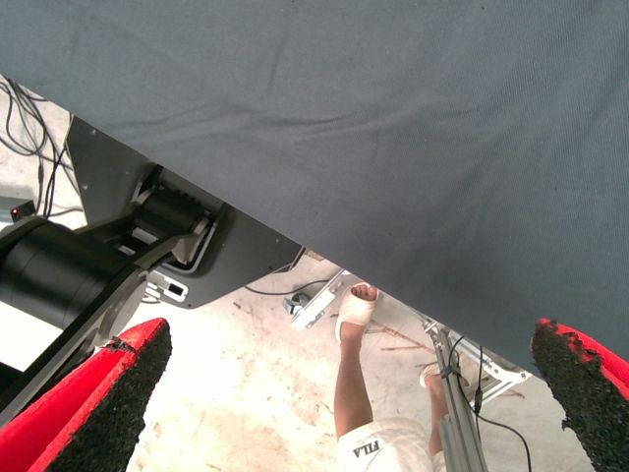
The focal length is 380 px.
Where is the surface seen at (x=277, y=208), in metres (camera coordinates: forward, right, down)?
(0.276, -0.031, -0.016)

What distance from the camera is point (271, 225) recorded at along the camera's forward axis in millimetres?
282

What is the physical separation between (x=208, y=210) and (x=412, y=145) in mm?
713

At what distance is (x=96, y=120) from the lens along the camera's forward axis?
257mm

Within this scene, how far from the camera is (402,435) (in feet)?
2.86

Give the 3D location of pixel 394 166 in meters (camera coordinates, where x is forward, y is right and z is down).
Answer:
(0.257, 0.051, -0.044)

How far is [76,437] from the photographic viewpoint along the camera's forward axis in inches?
2.42

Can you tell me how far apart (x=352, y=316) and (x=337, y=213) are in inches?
37.91

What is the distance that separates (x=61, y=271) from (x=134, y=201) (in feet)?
1.32

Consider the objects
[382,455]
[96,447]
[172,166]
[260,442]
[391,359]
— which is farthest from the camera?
[260,442]

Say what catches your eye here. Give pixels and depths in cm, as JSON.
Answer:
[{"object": "white shoe", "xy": [358, 308], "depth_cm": 117.5}]

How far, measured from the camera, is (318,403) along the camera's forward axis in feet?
4.73

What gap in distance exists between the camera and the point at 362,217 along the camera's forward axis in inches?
10.78

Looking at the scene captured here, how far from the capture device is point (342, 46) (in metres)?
0.23

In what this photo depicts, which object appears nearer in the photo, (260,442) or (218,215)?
(218,215)

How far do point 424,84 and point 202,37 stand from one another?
140 mm

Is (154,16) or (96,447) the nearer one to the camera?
(96,447)

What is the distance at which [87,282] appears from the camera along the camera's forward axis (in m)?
0.50
